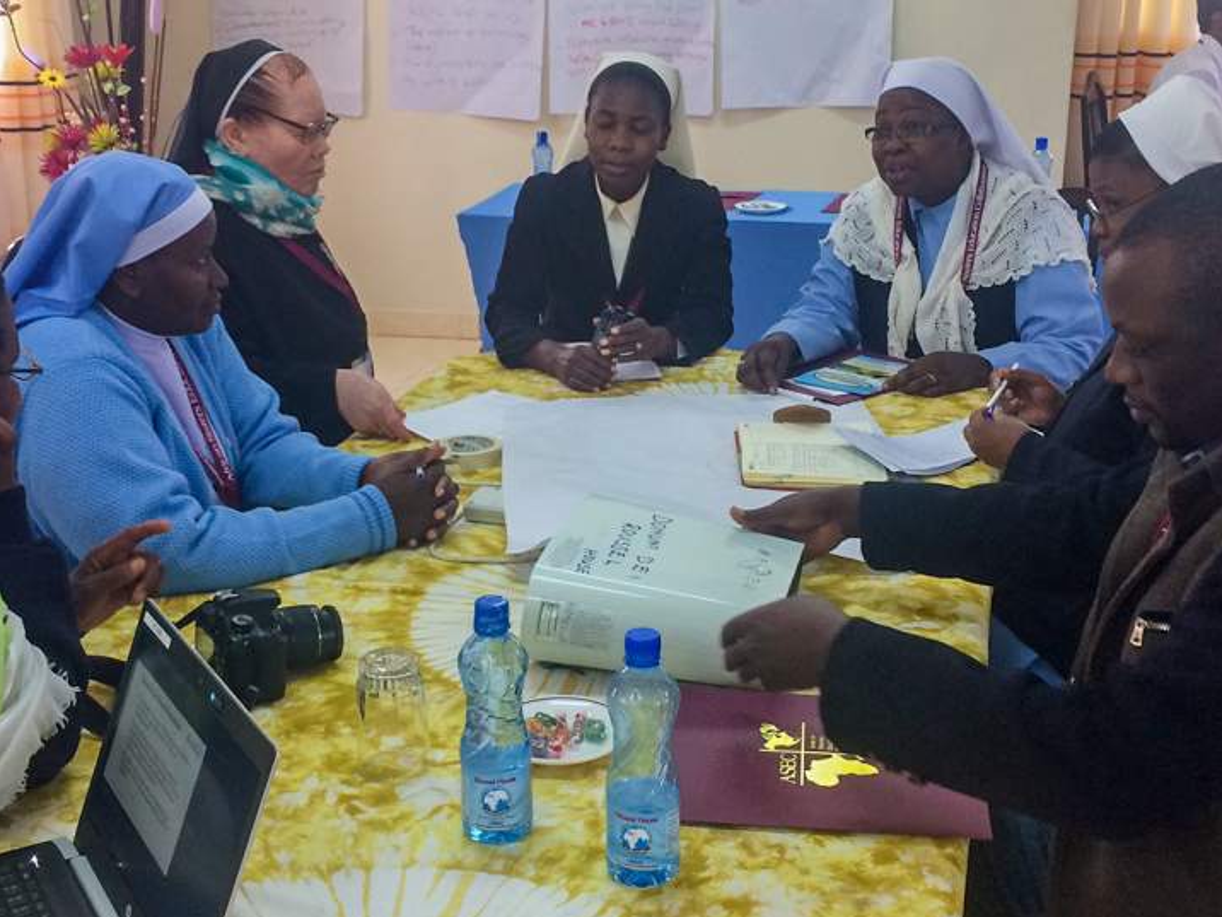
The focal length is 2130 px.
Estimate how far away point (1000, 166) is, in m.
3.532
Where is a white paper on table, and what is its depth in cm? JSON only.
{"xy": [634, 455], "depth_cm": 282.5}
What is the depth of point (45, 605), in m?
2.097
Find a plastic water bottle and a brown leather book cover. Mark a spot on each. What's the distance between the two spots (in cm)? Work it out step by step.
Plastic water bottle: pixel (644, 770), depth ≈ 193.5 cm
Brown leather book cover: pixel (797, 772), depth ≈ 203.8 cm
Difference across the image ≈ 15.0 cm
Depth difference = 203.8 - 193.5 = 10.3 cm
Straight-line distance = √(difference across the image² + depth difference²) = √(15.0² + 10.3²) = 18.2 cm
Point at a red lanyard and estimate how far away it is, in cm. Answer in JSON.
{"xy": [210, 441], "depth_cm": 274.3}
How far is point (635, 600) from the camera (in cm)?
218.8
